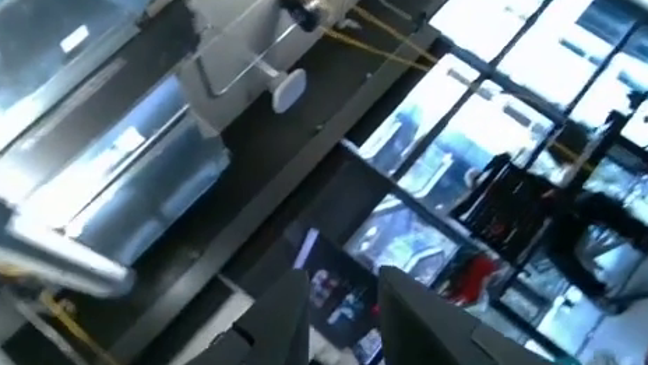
I need to know which is nearer the camera, the point at x=124, y=311 or the point at x=320, y=111. point at x=124, y=311
Quick one: depth of the point at x=447, y=53 in cm? Digits only. 345
Which of the point at x=421, y=171 and the point at x=50, y=334 is at the front, depth-wise? point at x=50, y=334
Range to the point at x=602, y=294 in cm? Digits only. 268
What depth would a depth sensor at the camera report for the point at x=18, y=154 in cm? Digits only. 192
Quick check: how far is the point at x=50, y=334 from the point at x=320, y=111 in cm? Digits only. 223
